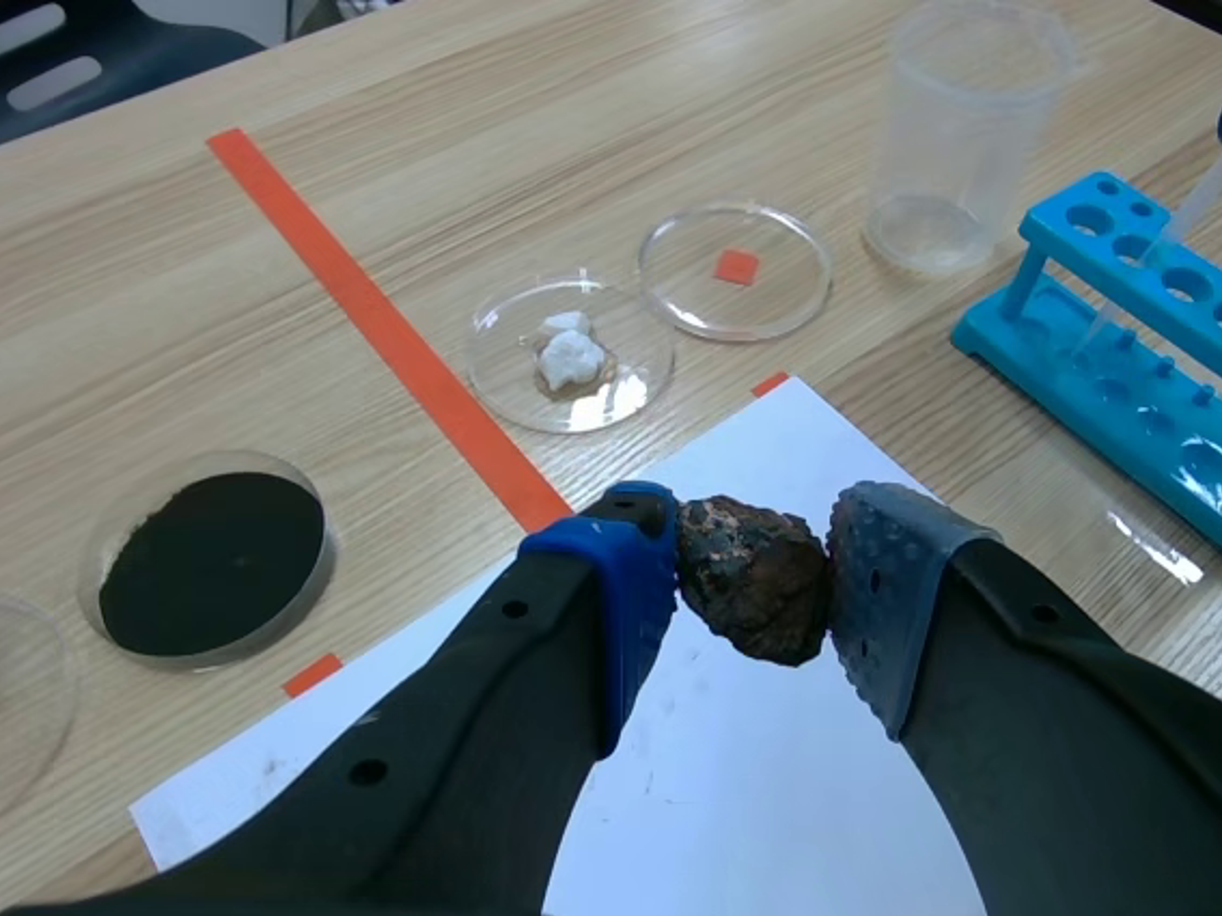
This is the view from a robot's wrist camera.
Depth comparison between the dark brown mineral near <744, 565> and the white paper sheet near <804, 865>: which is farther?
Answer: The white paper sheet
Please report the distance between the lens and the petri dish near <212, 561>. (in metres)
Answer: 0.32m
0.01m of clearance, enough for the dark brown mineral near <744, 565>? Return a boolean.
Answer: False
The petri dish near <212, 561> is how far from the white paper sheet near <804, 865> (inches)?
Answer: 10in
